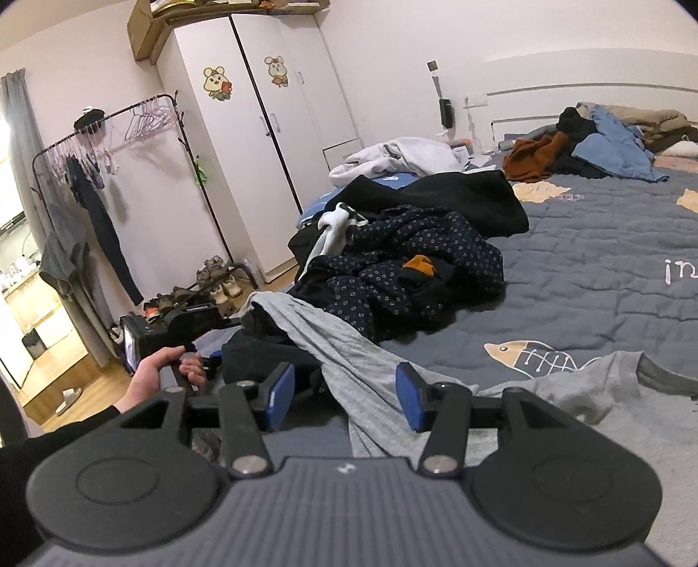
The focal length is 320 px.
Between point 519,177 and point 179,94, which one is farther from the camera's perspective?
point 179,94

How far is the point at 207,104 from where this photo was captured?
1.564m

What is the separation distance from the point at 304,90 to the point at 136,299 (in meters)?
1.785

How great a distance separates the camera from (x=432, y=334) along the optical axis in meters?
0.402

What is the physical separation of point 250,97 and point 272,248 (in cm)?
100.7

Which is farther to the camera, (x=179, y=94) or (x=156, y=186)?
(x=156, y=186)

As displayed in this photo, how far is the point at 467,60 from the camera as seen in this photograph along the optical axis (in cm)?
145.3

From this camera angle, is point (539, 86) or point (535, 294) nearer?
point (535, 294)

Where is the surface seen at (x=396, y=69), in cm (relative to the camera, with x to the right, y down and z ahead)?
(34.5, -151.9, 181.4)

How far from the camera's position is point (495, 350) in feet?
1.120

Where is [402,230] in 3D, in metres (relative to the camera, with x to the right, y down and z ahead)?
(0.082, -0.090, 0.460)

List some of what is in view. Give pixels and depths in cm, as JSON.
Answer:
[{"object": "bed", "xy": [588, 271], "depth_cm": 39.6}, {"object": "grey garment", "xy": [344, 349], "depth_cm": 32.7}]

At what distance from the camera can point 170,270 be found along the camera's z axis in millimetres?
1978

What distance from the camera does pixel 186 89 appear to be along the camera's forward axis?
1.515m

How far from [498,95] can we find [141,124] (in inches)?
85.14

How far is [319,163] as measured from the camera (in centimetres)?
216.5

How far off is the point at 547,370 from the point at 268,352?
300 mm

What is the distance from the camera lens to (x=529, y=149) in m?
0.910
